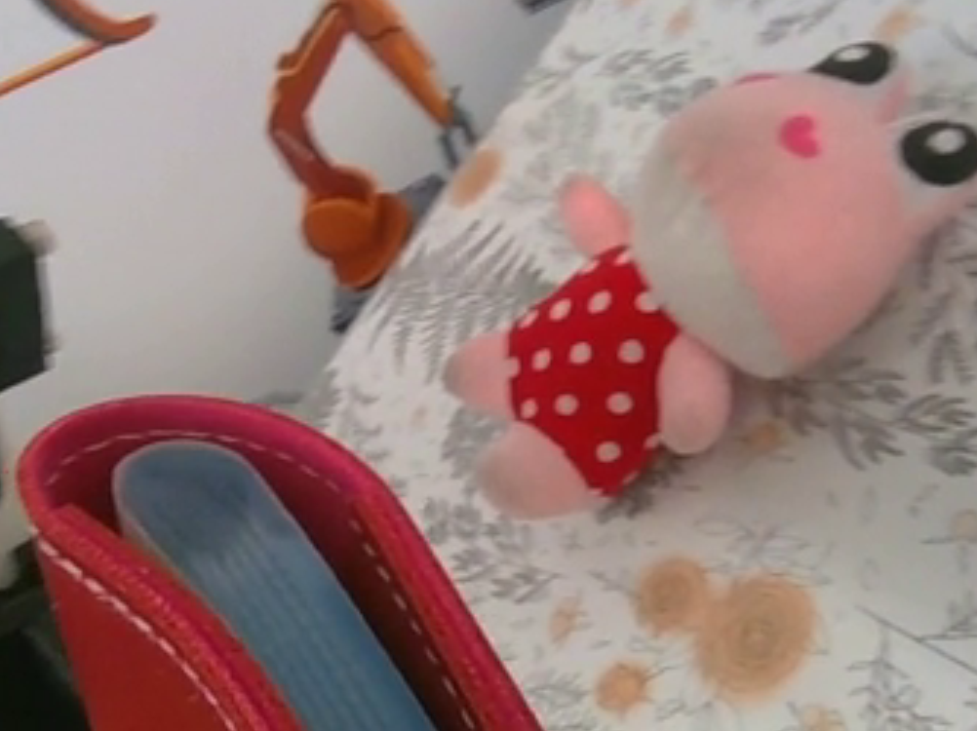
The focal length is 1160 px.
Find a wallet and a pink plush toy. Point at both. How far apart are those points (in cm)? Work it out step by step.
Wallet: pixel (296, 691), depth ~ 7.9 cm
Pink plush toy: pixel (785, 197), depth ~ 37.2 cm
Gap across the image ~ 16.1 cm
Depth gap = 37.2 - 7.9 = 29.3 cm
Distance = sqrt(gap across the image**2 + depth gap**2) = sqrt(16.1**2 + 29.3**2) = 33.4 cm
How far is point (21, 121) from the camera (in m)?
0.645
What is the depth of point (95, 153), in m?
0.669
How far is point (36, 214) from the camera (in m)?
0.666
